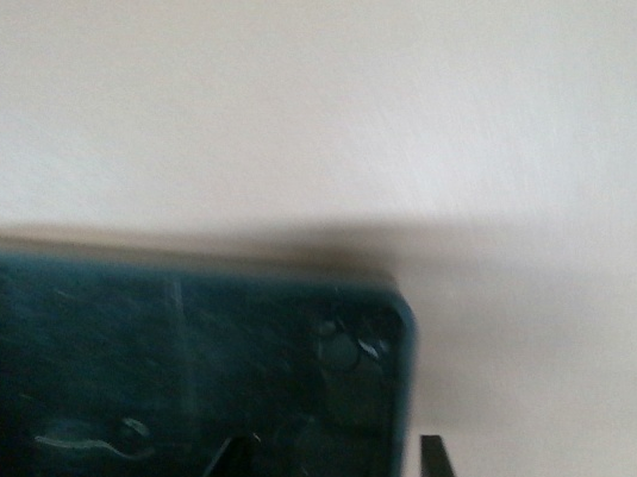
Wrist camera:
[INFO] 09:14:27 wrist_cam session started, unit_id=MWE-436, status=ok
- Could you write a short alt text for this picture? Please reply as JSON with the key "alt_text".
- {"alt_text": "Blurry close view of a dark teal object with a rounded corner on a pale surface, with black gripper tips at the bottom edge"}
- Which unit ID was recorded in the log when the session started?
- The log recorded the unit ID as MWE-436.
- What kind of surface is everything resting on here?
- It is a plain, pale, smooth-looking surface with soft shadows on it.
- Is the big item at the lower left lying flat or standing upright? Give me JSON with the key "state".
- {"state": "lying flat"}
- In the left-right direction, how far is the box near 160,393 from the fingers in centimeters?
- 10.1 cm to the left.
